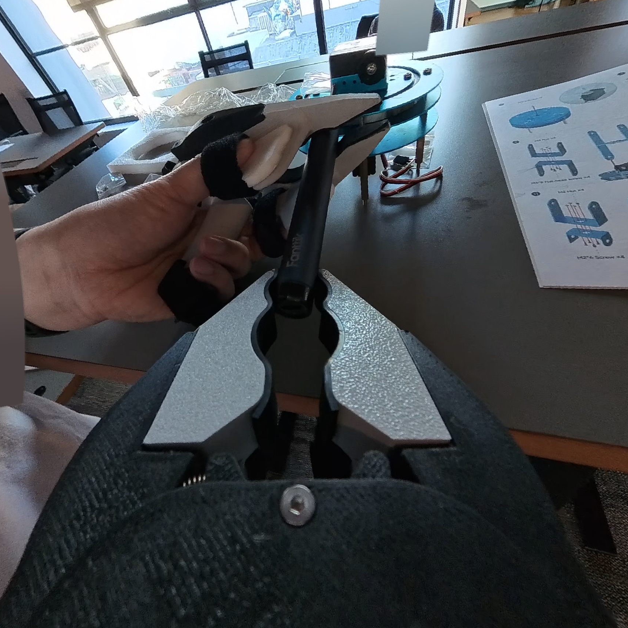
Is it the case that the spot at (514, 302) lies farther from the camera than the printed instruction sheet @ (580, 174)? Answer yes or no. no
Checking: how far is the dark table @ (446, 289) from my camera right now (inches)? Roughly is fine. 7 inches
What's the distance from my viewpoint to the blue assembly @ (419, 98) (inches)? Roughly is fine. 8 inches
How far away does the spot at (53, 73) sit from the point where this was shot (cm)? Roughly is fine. 349 centimetres
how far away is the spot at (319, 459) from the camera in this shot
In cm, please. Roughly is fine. 17 centimetres
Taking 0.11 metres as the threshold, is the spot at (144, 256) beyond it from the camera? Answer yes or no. yes
